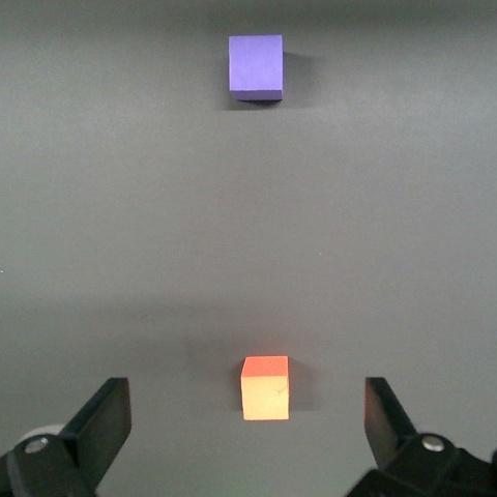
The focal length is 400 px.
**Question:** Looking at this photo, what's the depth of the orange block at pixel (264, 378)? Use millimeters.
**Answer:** around 531 millimeters

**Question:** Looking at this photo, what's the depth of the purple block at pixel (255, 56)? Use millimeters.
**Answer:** around 463 millimeters

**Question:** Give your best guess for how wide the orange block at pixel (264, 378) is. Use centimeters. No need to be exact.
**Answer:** around 6 centimeters

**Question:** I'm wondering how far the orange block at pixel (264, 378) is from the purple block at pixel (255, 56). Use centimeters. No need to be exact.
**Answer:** around 40 centimeters

